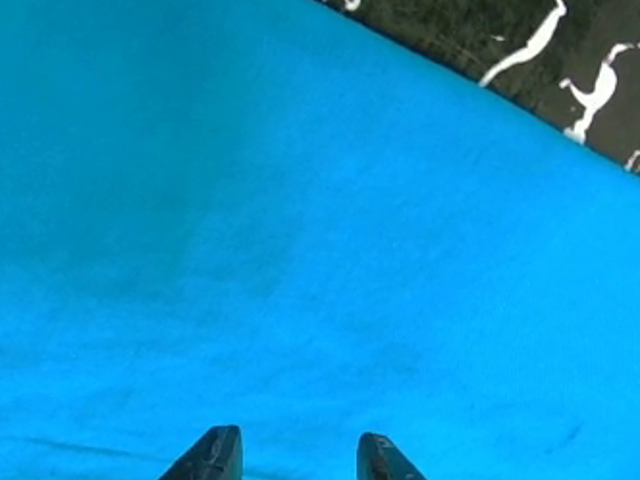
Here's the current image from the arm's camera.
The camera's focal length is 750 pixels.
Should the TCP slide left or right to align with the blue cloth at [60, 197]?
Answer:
left
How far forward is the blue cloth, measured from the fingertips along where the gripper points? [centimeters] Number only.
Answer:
4.6
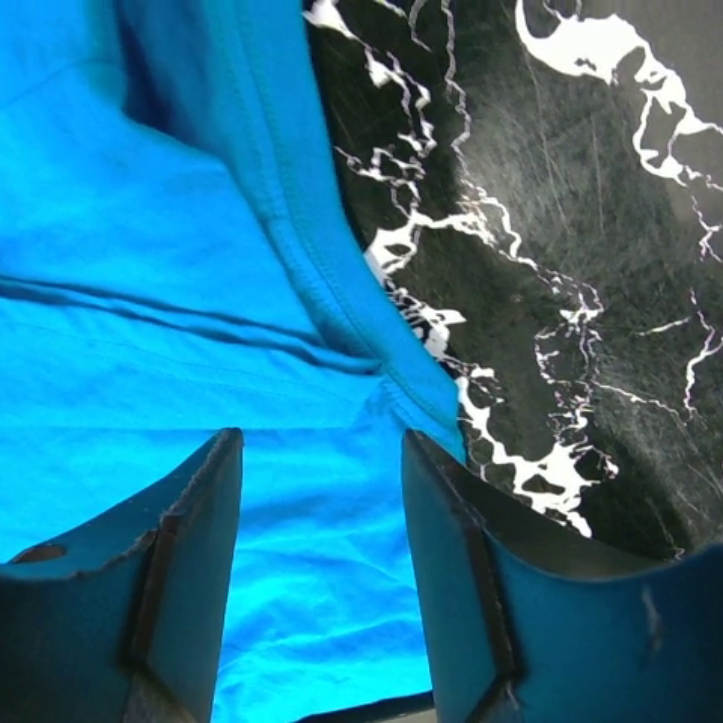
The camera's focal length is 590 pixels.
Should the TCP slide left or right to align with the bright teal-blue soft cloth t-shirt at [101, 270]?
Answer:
left
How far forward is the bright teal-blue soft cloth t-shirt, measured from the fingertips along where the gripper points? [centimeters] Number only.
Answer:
7.5
